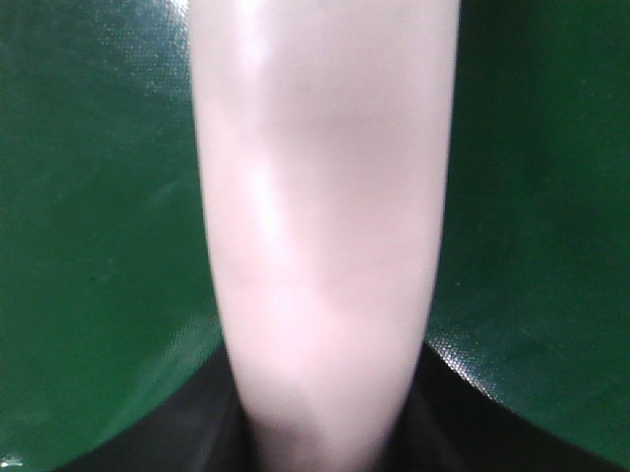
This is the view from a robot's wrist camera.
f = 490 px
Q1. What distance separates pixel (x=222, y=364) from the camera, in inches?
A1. 3.5 in

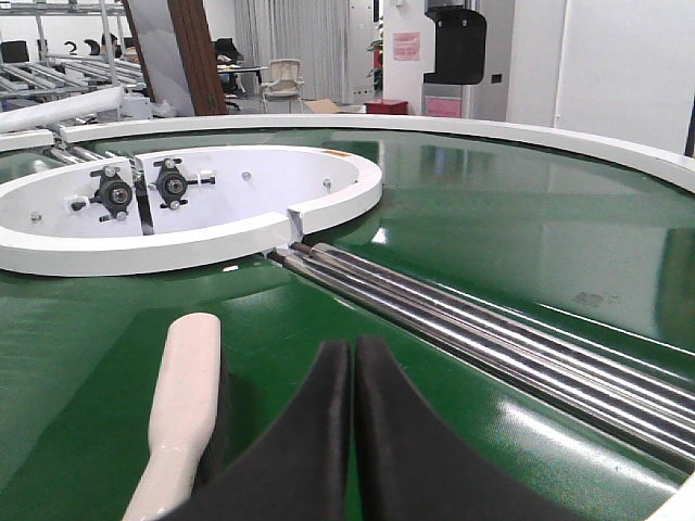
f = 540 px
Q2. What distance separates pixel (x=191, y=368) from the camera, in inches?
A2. 13.4 in

